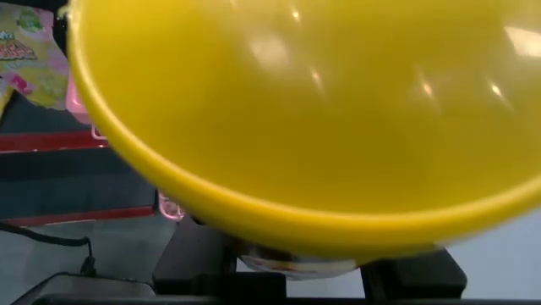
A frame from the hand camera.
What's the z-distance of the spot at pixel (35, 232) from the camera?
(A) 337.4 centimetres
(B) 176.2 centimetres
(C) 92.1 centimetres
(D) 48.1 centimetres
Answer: C
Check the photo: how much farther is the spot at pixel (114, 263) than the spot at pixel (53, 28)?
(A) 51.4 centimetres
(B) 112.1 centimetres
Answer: A
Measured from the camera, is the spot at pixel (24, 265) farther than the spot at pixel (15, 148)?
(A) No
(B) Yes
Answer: B
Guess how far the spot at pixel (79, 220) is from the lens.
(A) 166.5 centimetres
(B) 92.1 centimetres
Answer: B
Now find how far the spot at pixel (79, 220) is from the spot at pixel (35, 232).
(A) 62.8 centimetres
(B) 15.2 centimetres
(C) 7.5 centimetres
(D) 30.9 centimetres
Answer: B
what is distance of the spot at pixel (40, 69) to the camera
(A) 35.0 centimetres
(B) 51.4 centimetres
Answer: B
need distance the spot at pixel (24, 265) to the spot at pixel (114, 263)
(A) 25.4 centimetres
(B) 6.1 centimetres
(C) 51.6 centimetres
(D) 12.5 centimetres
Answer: A
